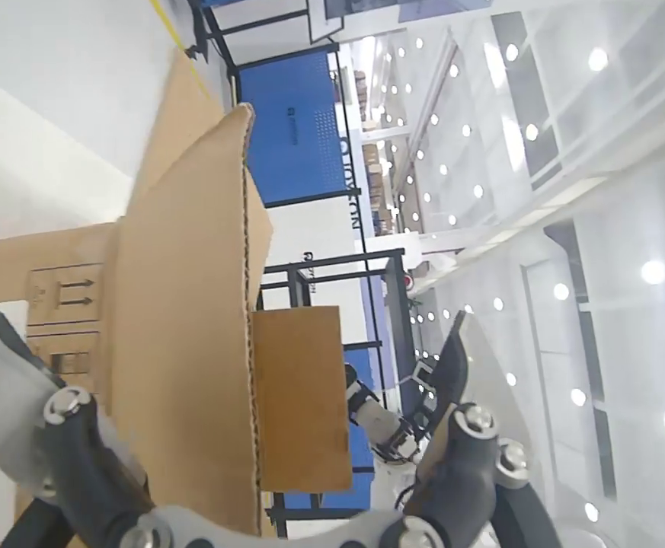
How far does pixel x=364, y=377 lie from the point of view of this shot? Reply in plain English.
It's roughly 10.7 ft from the lens.
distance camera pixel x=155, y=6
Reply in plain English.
That's 6.8 ft.
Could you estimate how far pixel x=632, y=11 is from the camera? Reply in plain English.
It's 12.1 ft away.
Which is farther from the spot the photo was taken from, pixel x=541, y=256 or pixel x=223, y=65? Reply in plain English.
Pixel x=541, y=256 is further away.
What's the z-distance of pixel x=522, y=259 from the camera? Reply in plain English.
Somewhere near 16.9 ft.
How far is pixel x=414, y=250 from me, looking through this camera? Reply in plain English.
16.3 ft.
